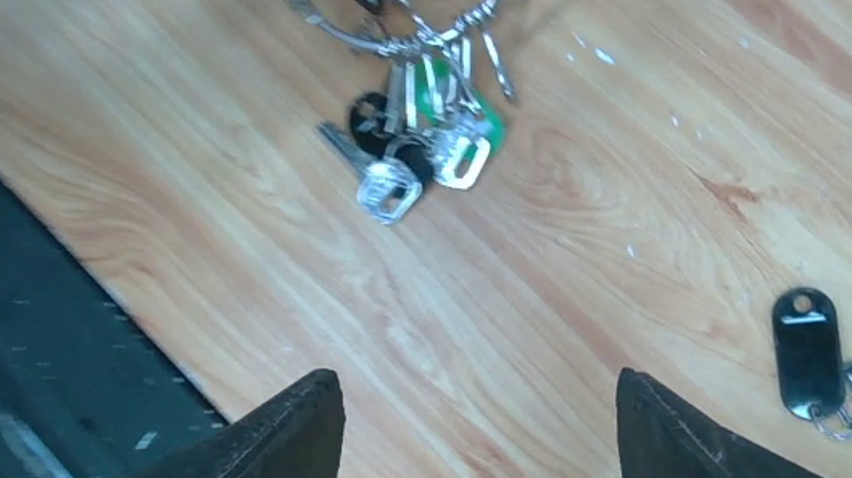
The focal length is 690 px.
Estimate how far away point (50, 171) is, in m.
0.302
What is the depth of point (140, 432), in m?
0.285
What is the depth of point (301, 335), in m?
0.282
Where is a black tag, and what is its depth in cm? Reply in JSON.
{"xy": [801, 313], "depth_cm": 25.4}
